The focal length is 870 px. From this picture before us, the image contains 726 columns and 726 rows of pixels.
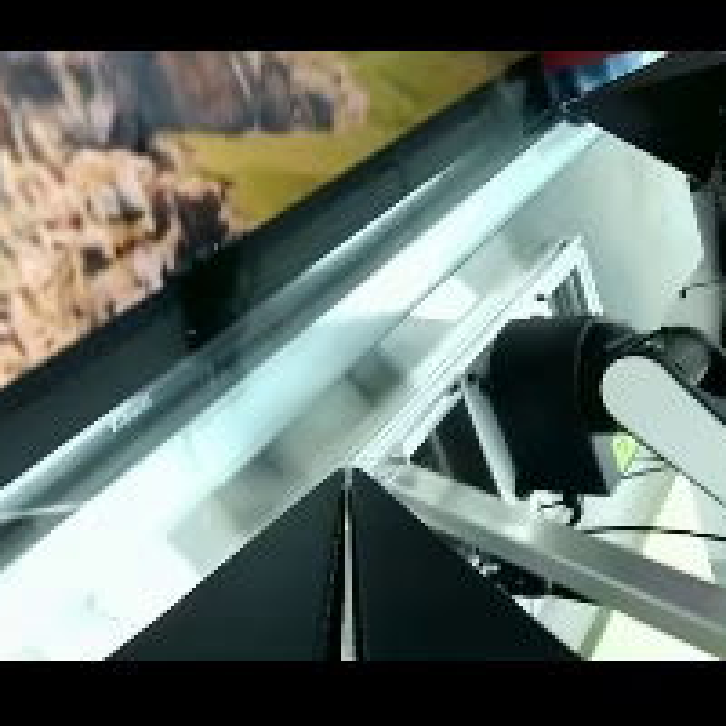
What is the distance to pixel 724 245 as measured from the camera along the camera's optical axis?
11.109 feet

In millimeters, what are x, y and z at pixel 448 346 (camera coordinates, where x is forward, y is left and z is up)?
(647, -63, 12)

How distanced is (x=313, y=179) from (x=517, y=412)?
23.7cm

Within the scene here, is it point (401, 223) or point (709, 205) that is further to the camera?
point (709, 205)

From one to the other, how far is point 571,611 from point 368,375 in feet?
1.113

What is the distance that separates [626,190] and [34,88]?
0.666 metres

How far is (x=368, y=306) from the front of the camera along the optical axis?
579 mm

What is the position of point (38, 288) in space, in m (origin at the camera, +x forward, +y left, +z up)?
(0.402, 0.151, 0.035)

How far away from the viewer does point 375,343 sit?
1.911 ft

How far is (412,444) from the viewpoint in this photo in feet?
1.938

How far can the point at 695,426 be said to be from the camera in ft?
1.738

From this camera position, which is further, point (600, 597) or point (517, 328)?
point (517, 328)

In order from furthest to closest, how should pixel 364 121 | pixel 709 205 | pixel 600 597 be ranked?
pixel 709 205 > pixel 364 121 > pixel 600 597

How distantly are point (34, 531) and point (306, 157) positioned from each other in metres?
0.282

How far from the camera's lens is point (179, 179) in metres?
0.469

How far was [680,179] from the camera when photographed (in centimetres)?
103.6

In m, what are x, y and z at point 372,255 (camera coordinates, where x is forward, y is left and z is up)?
(0.600, -0.006, 0.074)

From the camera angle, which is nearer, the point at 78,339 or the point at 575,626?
the point at 78,339

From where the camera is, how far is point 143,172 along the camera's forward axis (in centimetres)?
44.9

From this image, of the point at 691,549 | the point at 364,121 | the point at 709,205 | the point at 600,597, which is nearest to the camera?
the point at 600,597

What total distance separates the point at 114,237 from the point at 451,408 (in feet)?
0.942

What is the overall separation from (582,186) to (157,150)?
1.624 ft

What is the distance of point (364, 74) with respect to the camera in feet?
1.955
